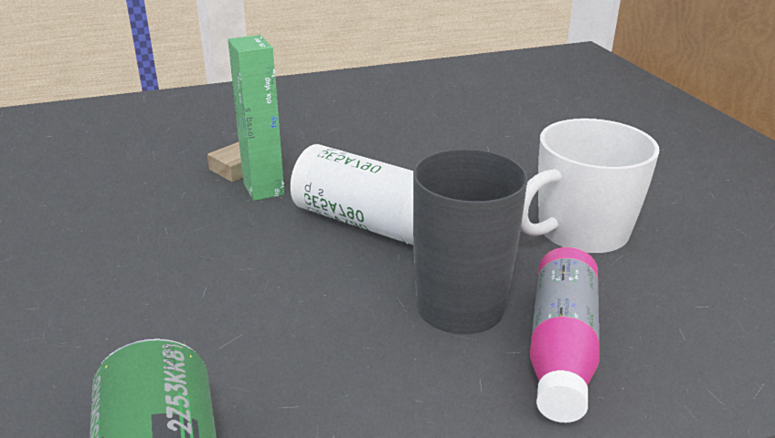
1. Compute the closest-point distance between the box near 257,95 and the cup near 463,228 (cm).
19.1 centimeters
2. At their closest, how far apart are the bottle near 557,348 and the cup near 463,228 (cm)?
1.9 centimeters
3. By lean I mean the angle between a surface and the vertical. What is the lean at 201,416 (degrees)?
34 deg
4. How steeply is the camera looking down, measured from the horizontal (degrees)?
32 deg
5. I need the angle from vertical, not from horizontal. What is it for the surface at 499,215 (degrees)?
1 deg
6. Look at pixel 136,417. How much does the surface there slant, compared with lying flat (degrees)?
8 deg
